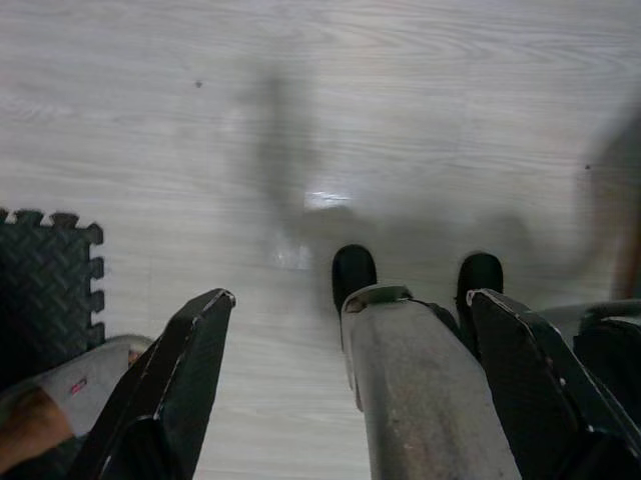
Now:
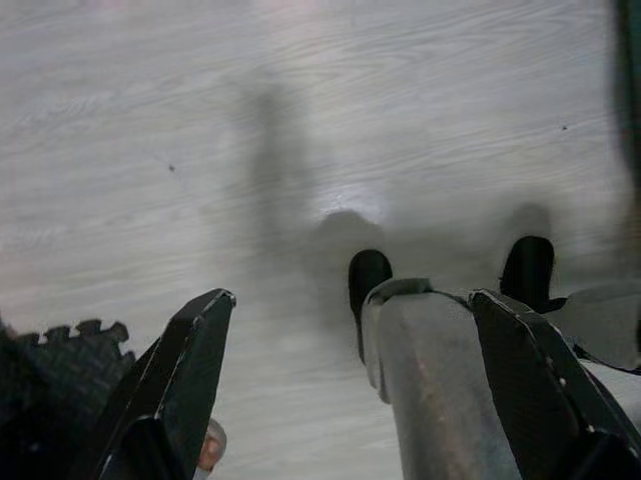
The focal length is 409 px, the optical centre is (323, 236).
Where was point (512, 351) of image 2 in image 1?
on the gripper
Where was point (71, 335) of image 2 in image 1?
[43, 223]
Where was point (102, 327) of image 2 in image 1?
[78, 224]
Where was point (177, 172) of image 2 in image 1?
[202, 90]
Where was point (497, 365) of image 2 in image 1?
on the gripper
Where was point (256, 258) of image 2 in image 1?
[257, 201]
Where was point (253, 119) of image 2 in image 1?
[297, 61]
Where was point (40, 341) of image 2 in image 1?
[8, 220]
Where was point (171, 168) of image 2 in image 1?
[198, 84]
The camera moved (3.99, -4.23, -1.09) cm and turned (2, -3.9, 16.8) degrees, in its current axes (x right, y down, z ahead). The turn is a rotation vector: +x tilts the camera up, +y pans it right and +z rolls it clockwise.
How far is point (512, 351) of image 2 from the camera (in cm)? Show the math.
In image 1: it moves with the camera, so can't triangulate
Depth ≈ 8.8 cm
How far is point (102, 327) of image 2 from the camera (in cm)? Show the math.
In image 1: (78, 224)
Lens distortion: small
Corrected for the turn = (78, 224) rotated by (-2, 3.9, -16.8) degrees = (122, 303)
Parallax in y = 303 - 327 = -24 px
Pixels from centre = 303 - 236 = 67 px
Depth = (focal length * move down - pixels from centre * move ahead) / parallax = (409 * (-4.23) - 67 * (-1.09)) / (-24) = (-1730.07 - (-73.03)) / (-24) = -1657.04 / (-24) = 69.0 cm
